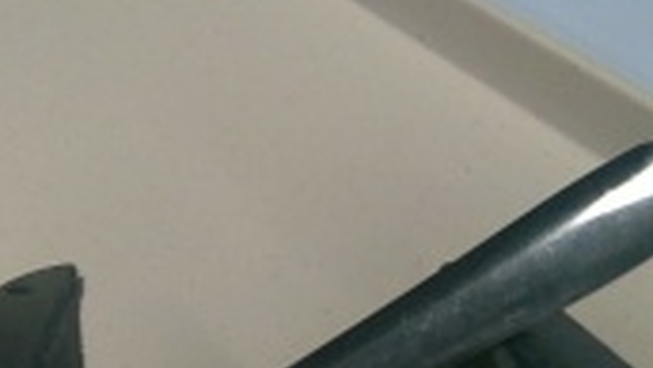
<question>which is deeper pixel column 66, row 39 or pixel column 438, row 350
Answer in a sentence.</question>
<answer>Between pixel column 66, row 39 and pixel column 438, row 350, the one lying at greater depth is pixel column 66, row 39.</answer>
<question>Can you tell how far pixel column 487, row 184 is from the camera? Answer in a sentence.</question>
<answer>The range from the camera to pixel column 487, row 184 is 16.8 cm.</answer>
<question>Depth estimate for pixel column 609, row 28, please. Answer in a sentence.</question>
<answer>Along the camera's viewing axis, pixel column 609, row 28 is 19.6 cm out.</answer>
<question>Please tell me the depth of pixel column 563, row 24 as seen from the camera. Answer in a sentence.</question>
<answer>Measured from the camera, pixel column 563, row 24 is 19.7 cm away.</answer>
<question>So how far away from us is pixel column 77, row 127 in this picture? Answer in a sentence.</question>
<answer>The distance from the camera to pixel column 77, row 127 is 18.3 cm.</answer>
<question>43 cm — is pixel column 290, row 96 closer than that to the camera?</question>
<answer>yes</answer>
